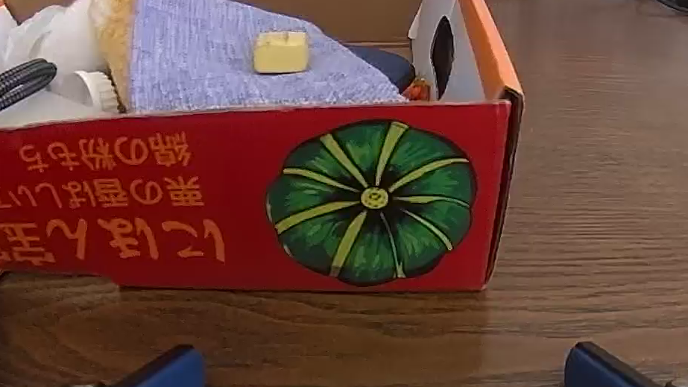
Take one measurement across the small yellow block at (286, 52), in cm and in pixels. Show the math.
Physical size ≈ 2.1 cm
Edges: (253, 52), (308, 52)
Size in pixels = 308 - 253 = 55 px
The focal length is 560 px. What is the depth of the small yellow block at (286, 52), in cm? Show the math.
Distance from the camera = focal length * physical size / size in pixels = 560 * 2.1 / 55 = 21.4 cm
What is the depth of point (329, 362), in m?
0.16
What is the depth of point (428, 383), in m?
0.15
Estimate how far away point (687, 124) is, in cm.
27.9
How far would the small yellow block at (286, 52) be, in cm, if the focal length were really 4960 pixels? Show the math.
Distance from the camera = focal length * physical size / size in pixels = 4960 * 2.1 / 55 = 189.4 cm
